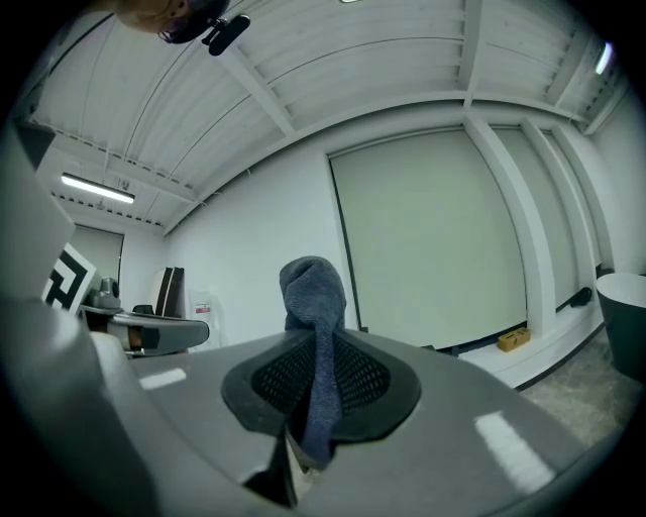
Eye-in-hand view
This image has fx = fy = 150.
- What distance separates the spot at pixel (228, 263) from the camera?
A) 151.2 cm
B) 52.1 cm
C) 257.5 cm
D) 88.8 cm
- A
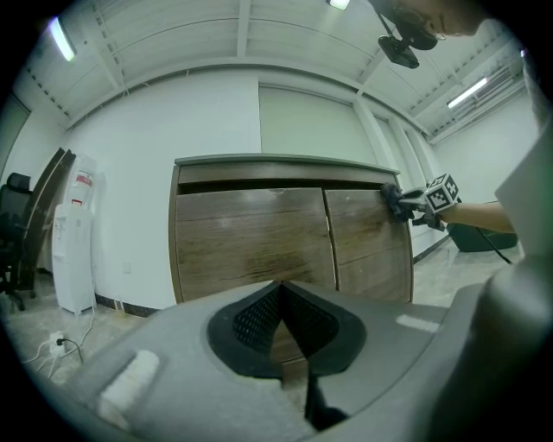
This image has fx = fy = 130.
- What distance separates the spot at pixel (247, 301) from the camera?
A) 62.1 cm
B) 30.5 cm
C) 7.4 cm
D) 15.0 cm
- C
